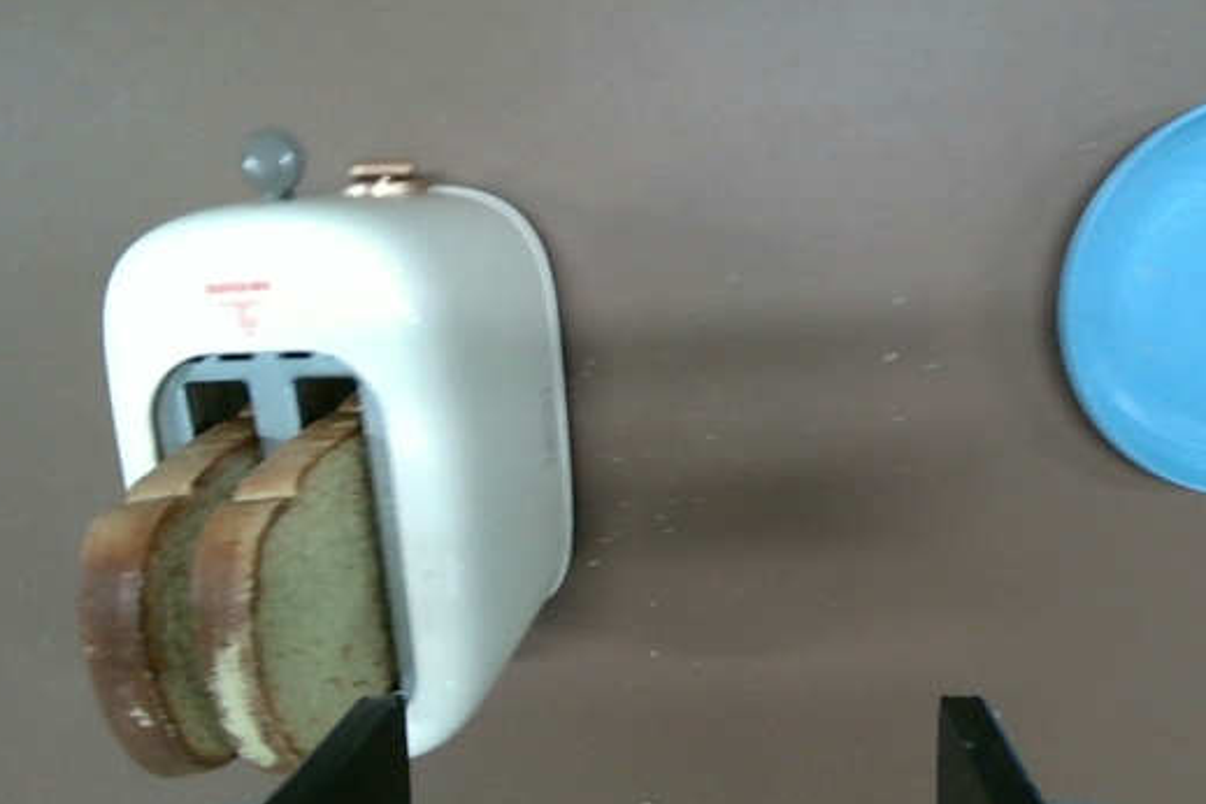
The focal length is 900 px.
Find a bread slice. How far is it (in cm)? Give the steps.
Location: (138, 540)
Endpoints: (147, 768), (175, 451)
Size in the image = √((175 - 147)² + (768 - 451)²) = 318 px
Real size ≈ 10.1 cm
Distance from the camera = focal length × real size / size in the image = 900 × 10.1 / 318 = 28.6 cm
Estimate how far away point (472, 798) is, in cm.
54.0
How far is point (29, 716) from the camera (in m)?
0.547
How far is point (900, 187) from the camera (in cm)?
45.1
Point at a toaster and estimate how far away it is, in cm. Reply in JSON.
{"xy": [396, 293], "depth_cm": 31.1}
